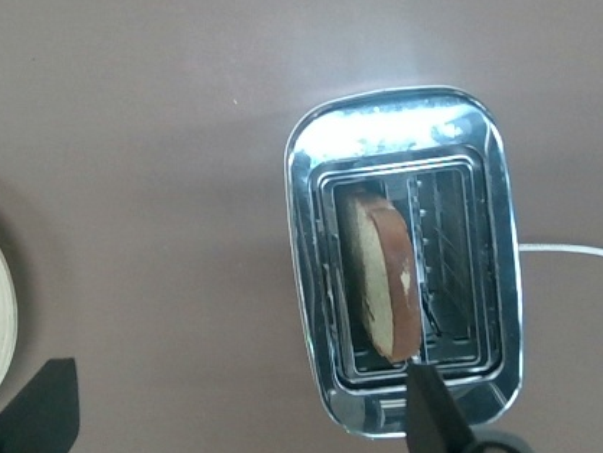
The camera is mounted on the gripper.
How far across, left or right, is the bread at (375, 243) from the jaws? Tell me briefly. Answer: About 7.0 centimeters to the right, I think.
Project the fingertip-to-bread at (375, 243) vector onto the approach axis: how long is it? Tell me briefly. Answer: Close to 18.8 centimeters.
